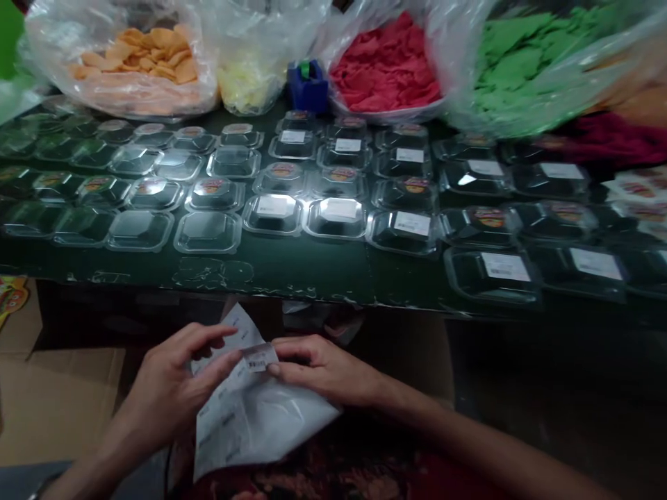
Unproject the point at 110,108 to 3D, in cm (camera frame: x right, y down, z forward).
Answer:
(-41.9, -37.4, 30.3)

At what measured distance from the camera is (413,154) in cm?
39.4

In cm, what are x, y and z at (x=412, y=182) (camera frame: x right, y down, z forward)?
(9.9, -12.2, 35.7)

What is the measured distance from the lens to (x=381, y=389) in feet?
0.725

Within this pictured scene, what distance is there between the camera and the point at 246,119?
0.449 meters

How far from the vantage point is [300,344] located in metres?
0.226

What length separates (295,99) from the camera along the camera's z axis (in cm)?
44.0

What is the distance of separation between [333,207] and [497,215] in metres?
0.195

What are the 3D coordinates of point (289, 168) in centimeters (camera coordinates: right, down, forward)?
(-6.5, -16.2, 32.4)

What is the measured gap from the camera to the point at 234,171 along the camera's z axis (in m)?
0.323

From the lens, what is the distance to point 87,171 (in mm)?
258

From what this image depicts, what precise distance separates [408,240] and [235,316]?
0.946ft

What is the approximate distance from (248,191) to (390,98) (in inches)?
15.16

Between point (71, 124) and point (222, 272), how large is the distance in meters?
0.514

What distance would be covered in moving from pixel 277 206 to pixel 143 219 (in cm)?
19.8

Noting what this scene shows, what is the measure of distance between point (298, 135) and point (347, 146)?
0.085 meters

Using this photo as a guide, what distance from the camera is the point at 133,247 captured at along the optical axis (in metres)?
0.219

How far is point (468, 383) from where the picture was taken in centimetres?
105.2
